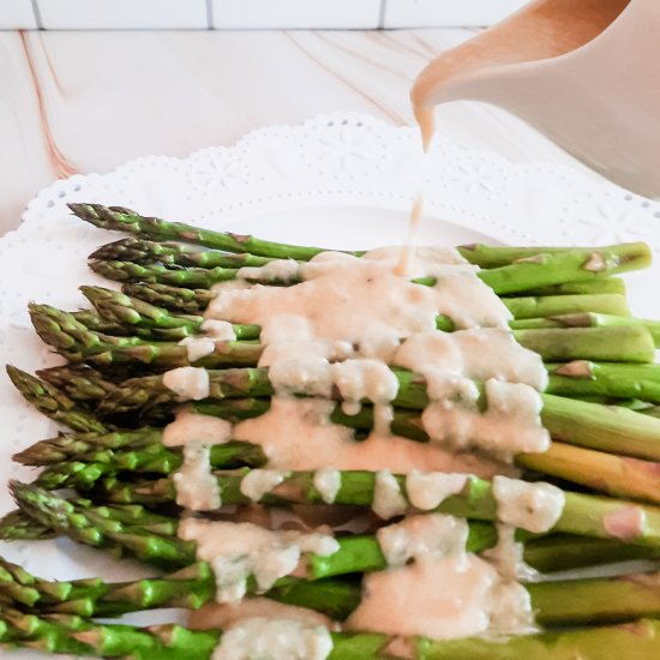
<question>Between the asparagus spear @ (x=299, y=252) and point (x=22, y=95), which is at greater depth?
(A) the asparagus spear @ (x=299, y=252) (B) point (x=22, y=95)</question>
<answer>(B)</answer>
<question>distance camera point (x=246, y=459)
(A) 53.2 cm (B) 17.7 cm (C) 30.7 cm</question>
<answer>(C)</answer>
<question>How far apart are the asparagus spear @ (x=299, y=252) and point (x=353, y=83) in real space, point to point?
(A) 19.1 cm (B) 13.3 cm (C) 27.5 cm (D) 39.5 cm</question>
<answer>(B)</answer>
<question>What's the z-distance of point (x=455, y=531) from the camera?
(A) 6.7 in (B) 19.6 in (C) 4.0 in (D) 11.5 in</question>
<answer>(D)</answer>
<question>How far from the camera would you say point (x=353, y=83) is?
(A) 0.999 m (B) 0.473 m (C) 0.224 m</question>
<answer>(B)</answer>
